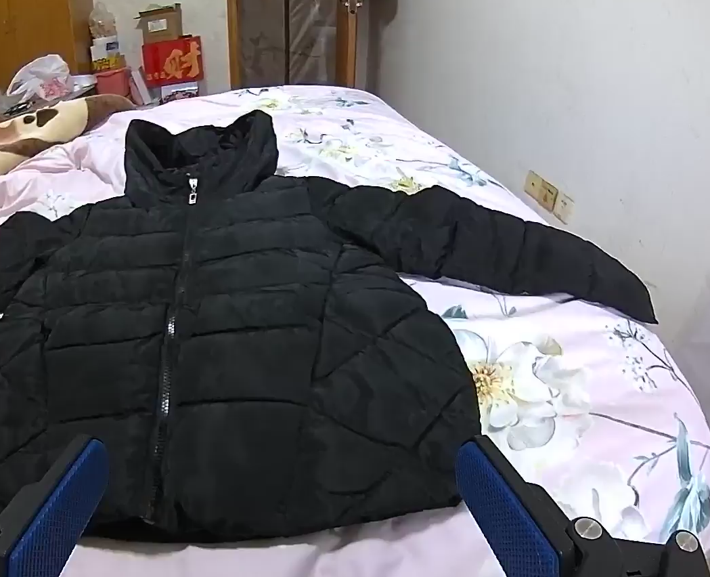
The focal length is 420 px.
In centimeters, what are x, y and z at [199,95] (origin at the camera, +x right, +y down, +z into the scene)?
(-102.4, -137.8, 255.2)

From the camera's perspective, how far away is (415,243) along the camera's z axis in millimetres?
500

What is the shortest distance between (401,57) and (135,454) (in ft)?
8.574

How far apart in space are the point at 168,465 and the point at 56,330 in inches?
8.49

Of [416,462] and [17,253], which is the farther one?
[17,253]

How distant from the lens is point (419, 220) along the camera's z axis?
526mm

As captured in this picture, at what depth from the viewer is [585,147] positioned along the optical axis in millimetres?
1174

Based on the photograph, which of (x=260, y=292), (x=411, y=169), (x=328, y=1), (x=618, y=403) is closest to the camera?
(x=618, y=403)

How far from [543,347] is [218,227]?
418 mm

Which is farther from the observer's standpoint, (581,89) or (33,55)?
(33,55)

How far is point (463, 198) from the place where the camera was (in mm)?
552

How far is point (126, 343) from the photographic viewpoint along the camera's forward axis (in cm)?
34.3

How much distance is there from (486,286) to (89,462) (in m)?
0.455

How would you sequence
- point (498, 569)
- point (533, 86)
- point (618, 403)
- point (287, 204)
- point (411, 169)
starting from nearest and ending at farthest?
1. point (498, 569)
2. point (618, 403)
3. point (287, 204)
4. point (411, 169)
5. point (533, 86)

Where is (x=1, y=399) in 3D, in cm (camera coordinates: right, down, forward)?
(-30.7, 9.4, 25.9)

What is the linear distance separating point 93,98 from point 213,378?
1.190m

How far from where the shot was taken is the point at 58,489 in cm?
6.8

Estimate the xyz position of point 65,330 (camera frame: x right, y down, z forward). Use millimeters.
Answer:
(-288, 39, 346)

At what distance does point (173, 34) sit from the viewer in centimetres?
221.3

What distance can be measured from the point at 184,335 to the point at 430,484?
0.250 meters

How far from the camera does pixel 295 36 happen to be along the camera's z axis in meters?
2.845

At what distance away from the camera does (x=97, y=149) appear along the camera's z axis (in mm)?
780

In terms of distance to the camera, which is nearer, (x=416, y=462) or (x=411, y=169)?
(x=416, y=462)
